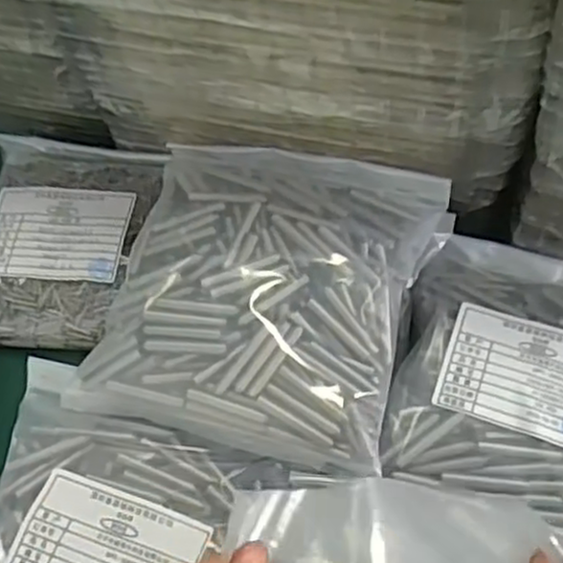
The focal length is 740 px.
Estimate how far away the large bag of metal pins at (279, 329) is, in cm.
44.5
